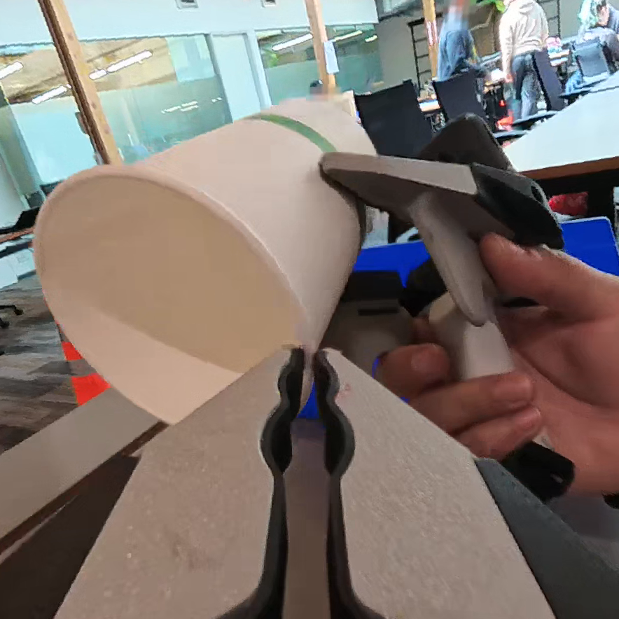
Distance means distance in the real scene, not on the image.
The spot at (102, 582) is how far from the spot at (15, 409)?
around 3.346 meters

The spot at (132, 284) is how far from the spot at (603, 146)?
around 1.855 meters

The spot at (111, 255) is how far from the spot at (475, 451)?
around 0.158 meters

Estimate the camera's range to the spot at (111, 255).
around 0.169 meters

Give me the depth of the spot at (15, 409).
around 2.977 meters

